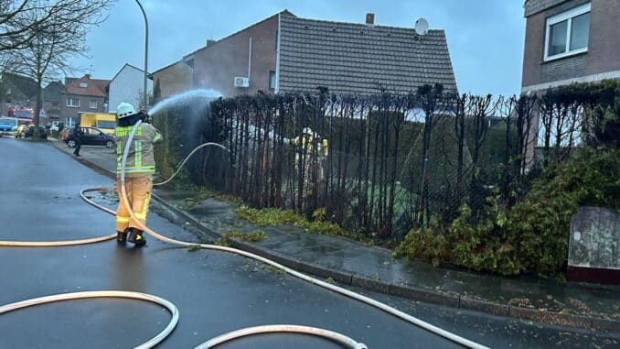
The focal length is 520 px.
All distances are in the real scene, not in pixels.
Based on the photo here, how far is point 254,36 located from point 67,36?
2029 centimetres

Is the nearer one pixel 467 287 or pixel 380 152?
pixel 467 287

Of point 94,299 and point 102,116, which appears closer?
point 94,299

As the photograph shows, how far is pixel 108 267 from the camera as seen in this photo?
6309 mm

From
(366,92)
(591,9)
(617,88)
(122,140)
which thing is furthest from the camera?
(366,92)

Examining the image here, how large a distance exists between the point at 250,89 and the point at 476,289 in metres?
30.4

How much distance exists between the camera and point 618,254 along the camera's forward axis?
632cm

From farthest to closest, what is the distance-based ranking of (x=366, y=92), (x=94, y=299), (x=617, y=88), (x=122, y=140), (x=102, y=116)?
(x=102, y=116), (x=366, y=92), (x=122, y=140), (x=617, y=88), (x=94, y=299)

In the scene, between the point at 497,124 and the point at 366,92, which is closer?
the point at 497,124

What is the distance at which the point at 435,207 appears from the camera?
7.38 metres

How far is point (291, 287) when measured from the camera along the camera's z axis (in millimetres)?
5969

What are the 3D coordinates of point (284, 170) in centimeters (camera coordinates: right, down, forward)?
(-47, -7, 971)

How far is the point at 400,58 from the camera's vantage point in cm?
2273

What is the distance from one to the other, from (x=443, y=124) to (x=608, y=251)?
2.64 m

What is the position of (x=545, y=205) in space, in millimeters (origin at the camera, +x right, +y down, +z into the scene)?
(2900, 383, 6430)

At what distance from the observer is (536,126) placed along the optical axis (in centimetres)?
702

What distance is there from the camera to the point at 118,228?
7.63 m

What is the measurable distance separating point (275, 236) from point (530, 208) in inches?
146

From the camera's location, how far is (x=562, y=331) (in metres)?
5.08

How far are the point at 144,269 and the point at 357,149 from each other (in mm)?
3787

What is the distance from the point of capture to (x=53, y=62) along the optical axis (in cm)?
1991

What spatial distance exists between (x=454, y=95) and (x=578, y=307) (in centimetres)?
313

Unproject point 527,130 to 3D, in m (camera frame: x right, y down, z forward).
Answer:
(2.92, -0.59, 7.02)
